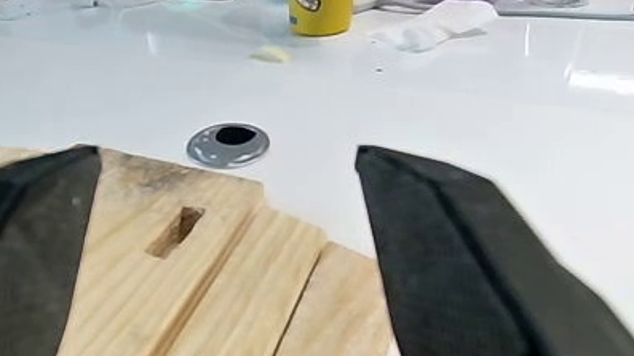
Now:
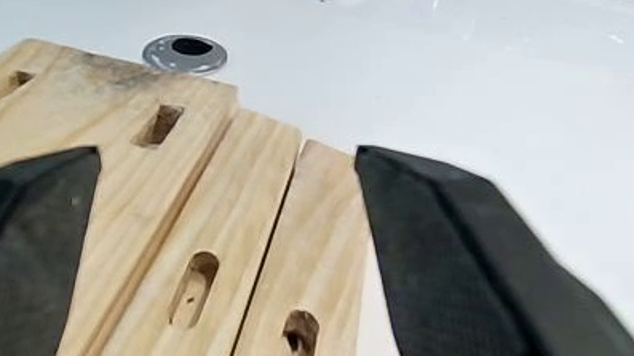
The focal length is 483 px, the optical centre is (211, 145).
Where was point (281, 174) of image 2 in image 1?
[294, 285]
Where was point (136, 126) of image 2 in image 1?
[154, 232]
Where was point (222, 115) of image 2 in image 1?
[243, 216]
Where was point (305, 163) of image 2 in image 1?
[322, 271]
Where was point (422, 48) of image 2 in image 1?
[489, 116]
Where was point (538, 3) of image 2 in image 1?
out of view
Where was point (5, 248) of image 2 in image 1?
on the gripper
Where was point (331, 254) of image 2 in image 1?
out of view
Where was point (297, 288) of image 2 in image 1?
out of view
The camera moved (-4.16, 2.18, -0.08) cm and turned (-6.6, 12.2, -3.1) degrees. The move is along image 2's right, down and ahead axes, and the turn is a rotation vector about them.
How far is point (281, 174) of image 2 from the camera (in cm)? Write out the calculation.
Same point in image 1: (294, 285)
Lens distortion: small
Without the rotation = (294, 285) rotated by (6.6, -12.2, 3.1) degrees = (184, 226)
Disparity in x = 184 - 281 = -97 px
Pixels from centre = 184 - 211 = -27 px
Depth = (focal length · move right - pixels from centre · move ahead) / disparity = (483 · (-4.16) - (-27) · (-0.08)) / (-97) = (-2009.28 - 2.16) / (-97) = -2011.44 / (-97) = 20.7 cm
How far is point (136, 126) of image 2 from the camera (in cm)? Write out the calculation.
Same point in image 1: (154, 232)
Lens distortion: small
Without the rotation = (154, 232) rotated by (6.6, -12.2, 3.1) degrees = (44, 172)
Disparity in x = 44 - 136 = -92 px
Pixels from centre = 44 - 211 = -167 px
Depth = (focal length · move right - pixels from centre · move ahead) / disparity = (483 · (-4.16) - (-167) · (-0.08)) / (-92) = (-2009.28 - 13.36) / (-92) = -2022.64 / (-92) = 22.0 cm
